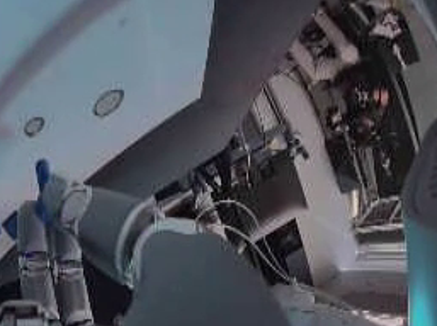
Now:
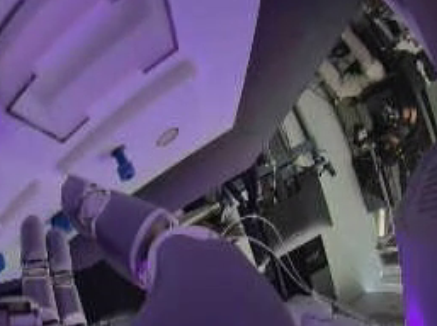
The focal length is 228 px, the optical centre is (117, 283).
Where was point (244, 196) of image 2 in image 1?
[216, 181]
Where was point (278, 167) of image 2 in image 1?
[251, 150]
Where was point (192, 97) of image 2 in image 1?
[139, 43]
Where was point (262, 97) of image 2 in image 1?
[236, 58]
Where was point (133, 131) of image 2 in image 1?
[50, 94]
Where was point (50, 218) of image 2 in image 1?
out of view
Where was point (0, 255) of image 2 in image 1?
out of view
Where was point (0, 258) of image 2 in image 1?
out of view
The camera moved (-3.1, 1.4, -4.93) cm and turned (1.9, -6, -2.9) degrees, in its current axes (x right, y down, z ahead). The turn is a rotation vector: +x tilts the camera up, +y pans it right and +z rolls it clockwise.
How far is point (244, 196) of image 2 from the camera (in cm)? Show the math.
Match in image 1: (216, 181)
Lens distortion: too large to triangulate
Depth ≈ 80.3 cm
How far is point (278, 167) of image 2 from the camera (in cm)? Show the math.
Match in image 1: (251, 150)
Lens distortion: too large to triangulate
Depth ≈ 117.2 cm
